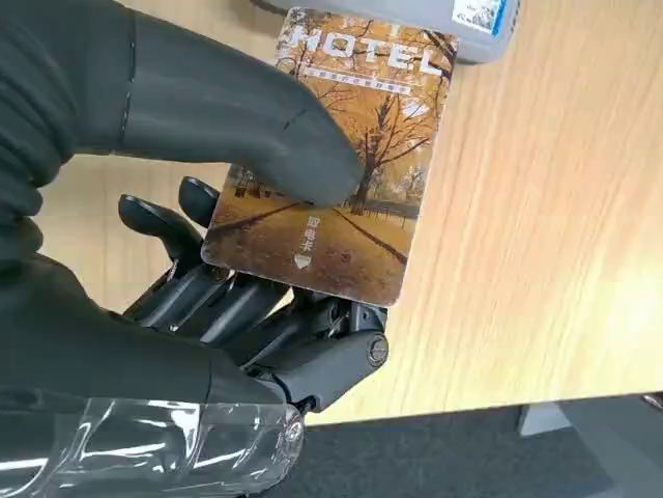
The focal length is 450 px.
Operator: Under 720 mm from the camera, the surface at column 506, row 321?
Robot: Yep
Operator: Please report the distance between the lens and the surface at column 162, row 182. Roughly is fine.
Robot: 204 mm
Operator: Say the depth of the surface at column 244, row 36. Roughly is fine.
Robot: 193 mm
Operator: the camera and the surface at column 603, row 74 more than 330 mm apart?
Robot: Nope
Operator: Please determine how far apart the surface at column 603, row 74 and the surface at column 162, row 182 are. Roughly is fine.
Robot: 255 mm
Operator: Distance of the surface at column 524, row 464 from the lens? Roughly is fine.
Robot: 1531 mm
Operator: Let me know the depth of the surface at column 565, row 201. Roughly is fine.
Robot: 278 mm
Operator: Let me know the depth of the surface at column 471, row 175. Roughly is fine.
Robot: 244 mm
